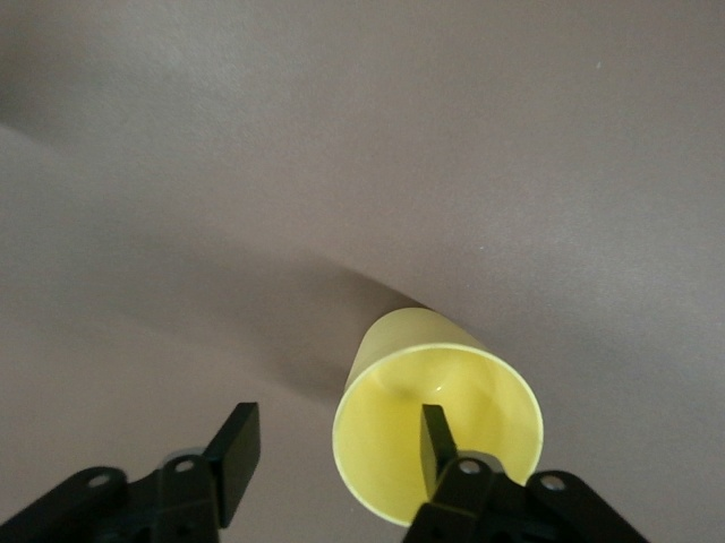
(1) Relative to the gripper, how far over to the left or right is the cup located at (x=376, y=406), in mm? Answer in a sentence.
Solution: The TCP must translate sideways to align with the cup located at (x=376, y=406), by 15mm to the right.
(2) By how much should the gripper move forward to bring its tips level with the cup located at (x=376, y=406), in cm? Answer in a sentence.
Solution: Along where the gripper points, the separation between its tips and the cup located at (x=376, y=406) is 5.3cm.
